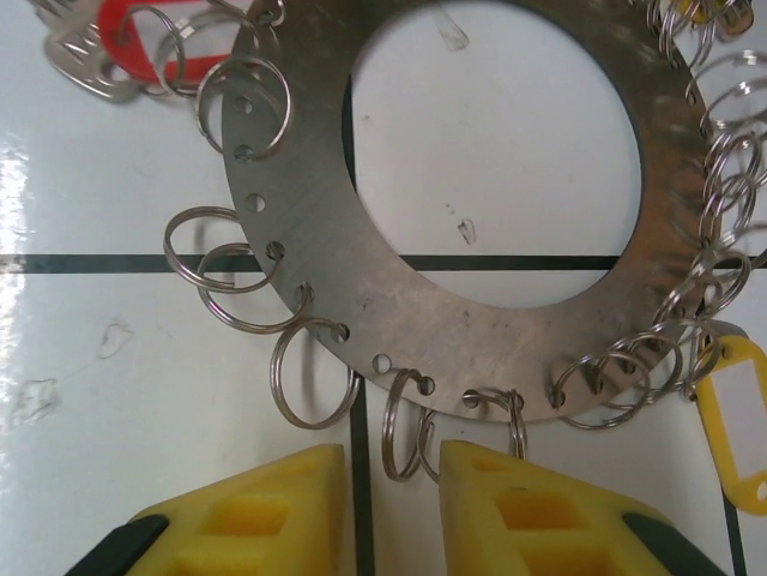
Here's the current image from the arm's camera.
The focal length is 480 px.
**Question:** the red tag less than 8 cm from the end effector fingertips
Answer yes or no.
**Answer:** no

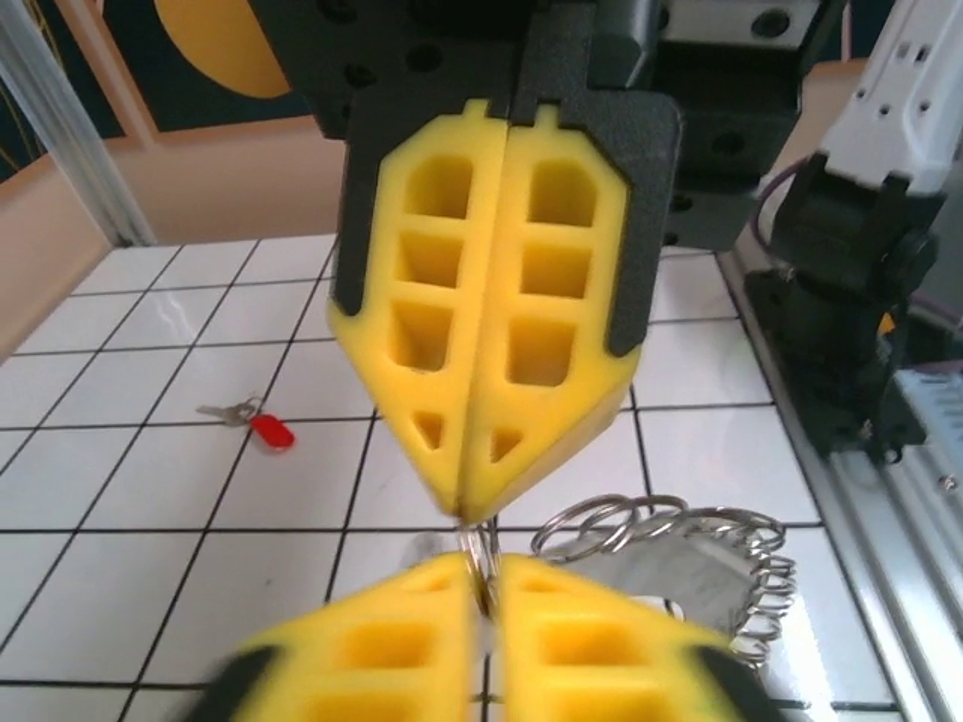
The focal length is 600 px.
**Question:** the red-headed key less than 20 cm from the end effector fingertips
Answer yes or no.
**Answer:** no

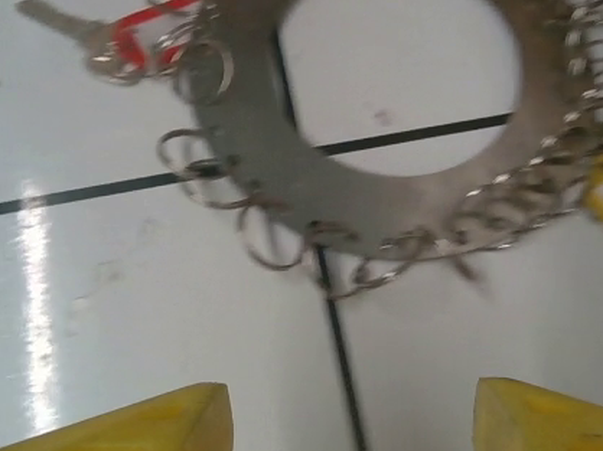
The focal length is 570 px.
**Question:** the red tag at [136, 30] less than 30 cm from the end effector fingertips
Answer yes or no.
**Answer:** yes

